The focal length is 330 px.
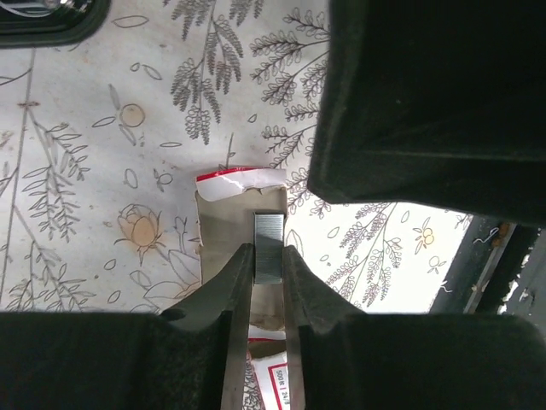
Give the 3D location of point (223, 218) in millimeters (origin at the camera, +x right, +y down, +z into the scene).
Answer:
(-22, 4, 144)

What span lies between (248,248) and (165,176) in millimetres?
47

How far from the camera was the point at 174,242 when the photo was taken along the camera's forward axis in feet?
0.485

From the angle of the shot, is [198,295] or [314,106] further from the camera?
[314,106]

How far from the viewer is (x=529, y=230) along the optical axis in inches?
7.15

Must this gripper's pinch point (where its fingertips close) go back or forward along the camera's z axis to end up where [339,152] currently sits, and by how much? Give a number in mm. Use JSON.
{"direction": "back", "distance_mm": 77}

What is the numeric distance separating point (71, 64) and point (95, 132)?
0.086ft

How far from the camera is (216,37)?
13.2cm

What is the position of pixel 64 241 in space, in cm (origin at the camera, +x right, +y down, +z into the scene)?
(-9.0, 1.4, 14.0)

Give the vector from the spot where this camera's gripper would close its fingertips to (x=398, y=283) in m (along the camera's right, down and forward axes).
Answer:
(0.068, 0.019, 0.021)

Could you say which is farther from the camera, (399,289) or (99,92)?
(399,289)

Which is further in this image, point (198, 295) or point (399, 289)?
point (399, 289)

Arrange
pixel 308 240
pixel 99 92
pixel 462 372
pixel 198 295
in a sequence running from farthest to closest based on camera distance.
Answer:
pixel 308 240 > pixel 99 92 > pixel 198 295 > pixel 462 372

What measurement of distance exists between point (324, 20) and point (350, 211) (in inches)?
3.28

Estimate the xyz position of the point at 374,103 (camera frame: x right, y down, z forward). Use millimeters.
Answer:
(17, -18, 56)

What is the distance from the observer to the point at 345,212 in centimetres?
15.7

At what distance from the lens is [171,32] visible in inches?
5.07

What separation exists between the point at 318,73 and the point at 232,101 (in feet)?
0.126

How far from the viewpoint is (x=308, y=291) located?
9.1 cm

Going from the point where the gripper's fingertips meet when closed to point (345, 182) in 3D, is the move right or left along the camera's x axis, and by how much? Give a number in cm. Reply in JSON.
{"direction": "right", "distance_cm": 2.2}

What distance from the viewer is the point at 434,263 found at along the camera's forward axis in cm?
17.1

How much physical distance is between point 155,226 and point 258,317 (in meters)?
0.062

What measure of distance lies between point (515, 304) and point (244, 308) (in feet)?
0.570

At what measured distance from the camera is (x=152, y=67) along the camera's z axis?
0.131m

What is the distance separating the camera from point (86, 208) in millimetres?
139

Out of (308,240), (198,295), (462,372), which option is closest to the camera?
(462,372)

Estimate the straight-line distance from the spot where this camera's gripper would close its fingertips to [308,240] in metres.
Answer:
0.022
